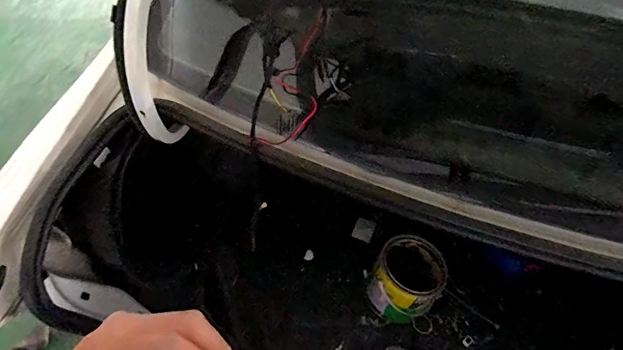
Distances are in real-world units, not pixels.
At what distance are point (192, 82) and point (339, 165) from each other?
1.074ft

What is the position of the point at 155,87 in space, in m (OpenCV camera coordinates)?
(-0.255, -0.143, 0.617)

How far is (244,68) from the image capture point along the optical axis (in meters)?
0.649

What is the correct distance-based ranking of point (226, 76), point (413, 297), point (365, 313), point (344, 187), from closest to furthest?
point (344, 187) → point (226, 76) → point (413, 297) → point (365, 313)

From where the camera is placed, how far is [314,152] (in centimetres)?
49.1

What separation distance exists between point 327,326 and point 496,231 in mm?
646

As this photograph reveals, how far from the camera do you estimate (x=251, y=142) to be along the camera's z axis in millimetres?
504

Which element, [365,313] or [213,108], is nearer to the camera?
[213,108]

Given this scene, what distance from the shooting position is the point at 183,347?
0.714 feet

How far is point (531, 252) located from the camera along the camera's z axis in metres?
0.415

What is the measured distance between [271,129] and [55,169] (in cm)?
32.3

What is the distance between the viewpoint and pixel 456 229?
1.418 ft

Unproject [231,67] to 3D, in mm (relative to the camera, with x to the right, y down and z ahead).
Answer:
(-139, -187, 659)

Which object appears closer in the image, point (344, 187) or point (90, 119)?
point (344, 187)

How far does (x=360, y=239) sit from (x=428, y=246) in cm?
21.9

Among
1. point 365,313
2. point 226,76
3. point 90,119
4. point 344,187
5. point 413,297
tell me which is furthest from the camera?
point 365,313

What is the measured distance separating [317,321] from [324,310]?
1.38 inches

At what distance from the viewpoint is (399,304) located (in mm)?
841

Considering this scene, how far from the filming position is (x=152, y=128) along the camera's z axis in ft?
1.857

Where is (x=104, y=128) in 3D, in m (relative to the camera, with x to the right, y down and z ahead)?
(-0.312, -0.069, 0.569)

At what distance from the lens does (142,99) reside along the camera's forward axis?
1.731ft

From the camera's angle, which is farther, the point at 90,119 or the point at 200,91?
the point at 200,91
